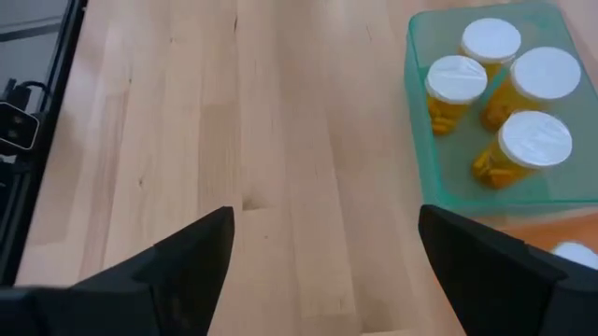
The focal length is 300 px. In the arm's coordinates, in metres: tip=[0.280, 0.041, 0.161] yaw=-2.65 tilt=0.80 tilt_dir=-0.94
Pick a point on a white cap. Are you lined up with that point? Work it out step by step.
White cap: at (534, 135)
Spot straight below the gripper: (337, 271)
Offset right in the picture: about 0.146 m
Offset up in the picture: about 0.084 m
Picture right, in the arm's axes = (cos(yaw), sin(yaw)) = (cos(-2.65), sin(-2.65)) = (-0.882, -0.472)
Picture up, in the arm's axes = (-sin(yaw), cos(yaw)) = (0.472, -0.882)
Move = offset right * picture right + offset up * picture up = 0.146 * (-0.882, -0.472) + 0.084 * (0.472, -0.882) = (-0.089, -0.143) m
New position = tip + move = (0.280, 0.041) + (-0.089, -0.143) = (0.191, -0.102) m
Distance to move = sqrt((-0.089)^2 + (-0.143)^2) = 0.168 m
Lined up (within 0.02 m)? 0.168 >= 0.02, so no
